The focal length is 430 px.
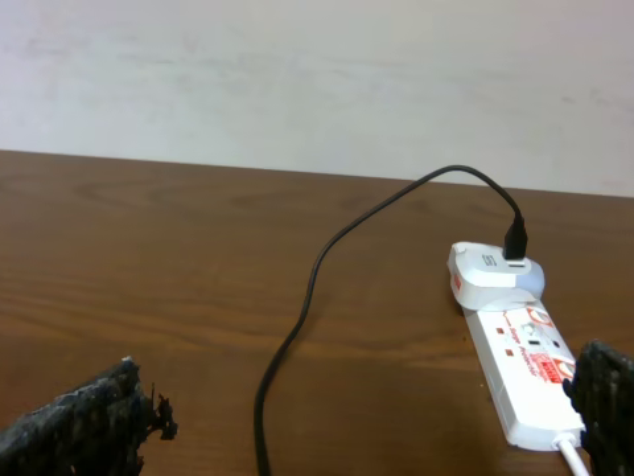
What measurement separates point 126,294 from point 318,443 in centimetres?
21.9

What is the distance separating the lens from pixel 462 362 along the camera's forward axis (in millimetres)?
323

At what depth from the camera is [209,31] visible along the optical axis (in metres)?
0.541

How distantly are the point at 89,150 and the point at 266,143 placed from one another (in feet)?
0.854

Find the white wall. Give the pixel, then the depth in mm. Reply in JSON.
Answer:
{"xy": [324, 79], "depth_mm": 560}

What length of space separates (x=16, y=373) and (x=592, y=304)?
47.5 centimetres

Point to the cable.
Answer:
(311, 291)

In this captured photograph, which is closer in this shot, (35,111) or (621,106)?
(621,106)

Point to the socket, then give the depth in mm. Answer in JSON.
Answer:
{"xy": [527, 364], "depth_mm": 289}

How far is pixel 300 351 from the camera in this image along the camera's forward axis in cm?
33.1

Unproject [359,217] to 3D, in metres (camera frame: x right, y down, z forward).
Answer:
(0.053, -0.025, 0.517)

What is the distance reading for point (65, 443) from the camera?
73 millimetres

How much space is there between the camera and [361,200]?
0.557 meters

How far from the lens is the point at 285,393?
11.71 inches

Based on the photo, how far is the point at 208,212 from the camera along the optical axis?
51.4cm

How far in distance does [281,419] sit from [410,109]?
43.6 centimetres

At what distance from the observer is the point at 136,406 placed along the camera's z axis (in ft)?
0.304

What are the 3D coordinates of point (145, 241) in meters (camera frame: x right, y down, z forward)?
(-0.176, 0.003, 0.456)

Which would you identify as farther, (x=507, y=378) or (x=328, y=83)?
(x=328, y=83)

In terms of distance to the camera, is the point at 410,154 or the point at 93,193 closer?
the point at 93,193
